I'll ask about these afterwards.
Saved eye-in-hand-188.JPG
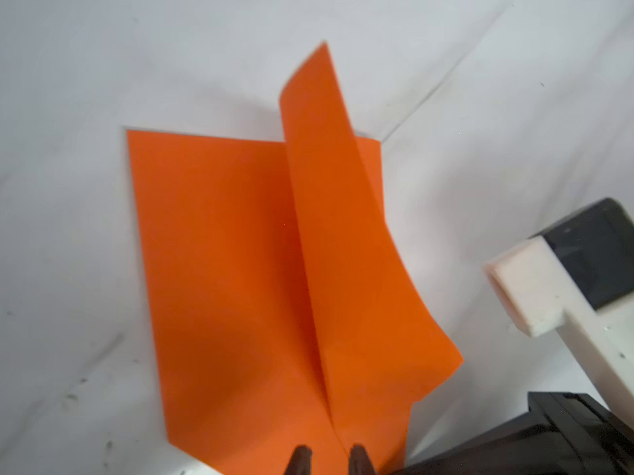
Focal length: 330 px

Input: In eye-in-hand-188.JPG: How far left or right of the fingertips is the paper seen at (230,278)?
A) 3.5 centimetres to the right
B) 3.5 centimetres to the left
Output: B
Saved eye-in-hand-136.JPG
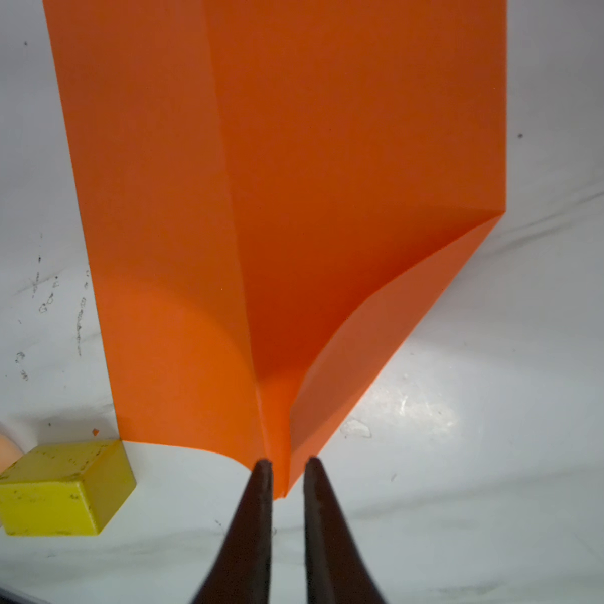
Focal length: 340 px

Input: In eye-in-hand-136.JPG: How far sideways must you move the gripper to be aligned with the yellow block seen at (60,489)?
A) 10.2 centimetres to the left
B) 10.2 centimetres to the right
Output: A
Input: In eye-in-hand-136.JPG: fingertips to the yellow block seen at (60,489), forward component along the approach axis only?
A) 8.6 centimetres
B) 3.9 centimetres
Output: B
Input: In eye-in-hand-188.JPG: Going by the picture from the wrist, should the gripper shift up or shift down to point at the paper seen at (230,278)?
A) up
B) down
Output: A
